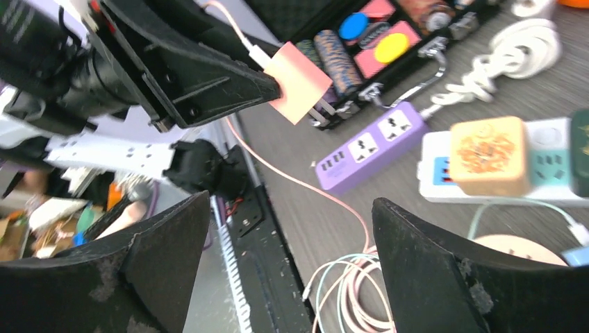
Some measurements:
### I'm wondering whether the purple power strip at (391, 135) is less wide than 11 cm. (Y/N)
Y

### The purple power strip at (391, 135), length end to end? Answer in a sentence.
It's about 15.9 cm long.

### How much distance separates the camera from the white power strip at (546, 131)? Answer in a sentence.
The white power strip at (546, 131) sits about 28.0 cm away.

